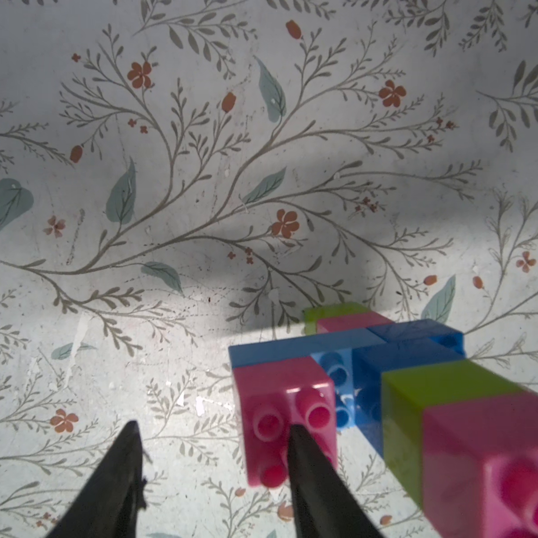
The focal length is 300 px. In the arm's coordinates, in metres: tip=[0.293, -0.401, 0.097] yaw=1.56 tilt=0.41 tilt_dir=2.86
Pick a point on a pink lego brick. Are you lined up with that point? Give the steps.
Pink lego brick: at (285, 391)
Spot straight below the gripper: (208, 352)
Error right in the picture ≈ 0.021 m
Error up in the picture ≈ 0.013 m, after correcting for the viewing angle (in raw pixels, the point is below the landing spot)
Picture right, in the arm's axes = (cos(yaw), sin(yaw)) = (cos(1.56), sin(1.56)) = (0.011, 1.000)
Picture up, in the arm's axes = (-sin(yaw), cos(yaw)) = (-1.000, 0.011)
Move = error right × picture right + error up × picture up = 0.021 × (0.011, 1.000) + 0.013 × (-1.000, 0.011) = (-0.013, 0.021) m
Target = tip + move = (0.293, -0.401) + (-0.013, 0.021) = (0.280, -0.380) m
Length of the move = √((-0.013)² + 0.021²) = 0.025 m
Lined up (within 0.02 m)? 0.025 ≥ 0.02, so no
